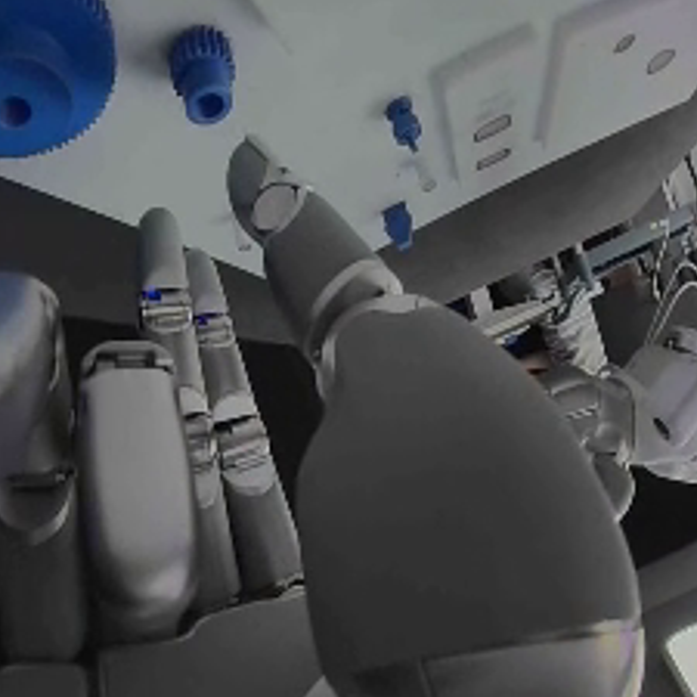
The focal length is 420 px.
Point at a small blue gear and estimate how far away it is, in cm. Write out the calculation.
Pixel: (199, 72)
Edges: (192, 30), (215, 123)
Apparent size = √((215 - 192)² + (123 - 30)²) = 96 px
Physical size ≈ 2.6 cm
Distance = focal length × physical size / apparent size = 420 × 2.6 / 96 = 11.4 cm
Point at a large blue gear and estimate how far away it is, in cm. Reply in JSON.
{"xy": [10, 54], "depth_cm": 7.6}
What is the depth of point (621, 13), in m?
0.140
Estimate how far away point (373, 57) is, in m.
0.154
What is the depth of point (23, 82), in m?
0.085
